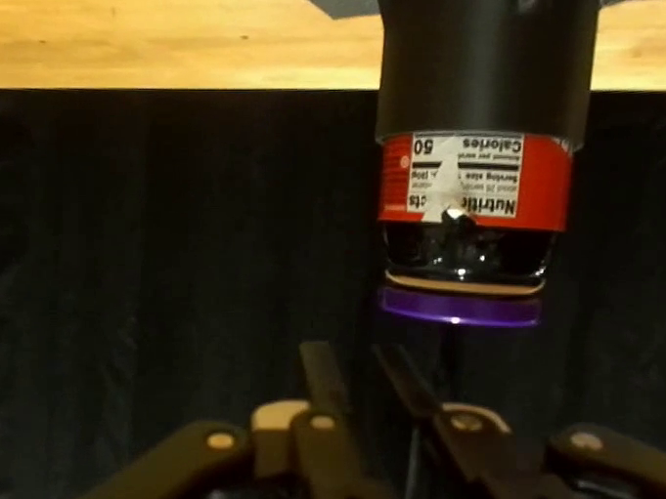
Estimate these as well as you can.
Q1. What's the camera depth reading for the jar at (473, 207)? No need to be exact.
A1. 28 centimetres

Q2. Check whether the distance from the camera to the black holder at (484, 55) is below 48 centimetres.
A2. yes

Q3. depth of the wooden table at (83, 11)
No need to be exact.
A3. 38 centimetres

